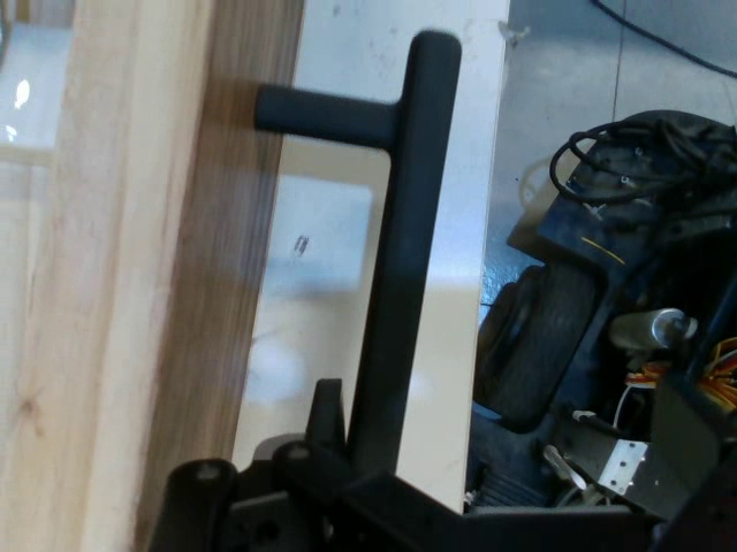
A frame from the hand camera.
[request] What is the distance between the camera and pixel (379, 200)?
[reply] Around 269 millimetres.
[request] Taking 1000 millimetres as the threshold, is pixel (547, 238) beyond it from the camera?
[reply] No.
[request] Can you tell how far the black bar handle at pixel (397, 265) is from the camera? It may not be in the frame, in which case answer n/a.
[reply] Around 174 millimetres.
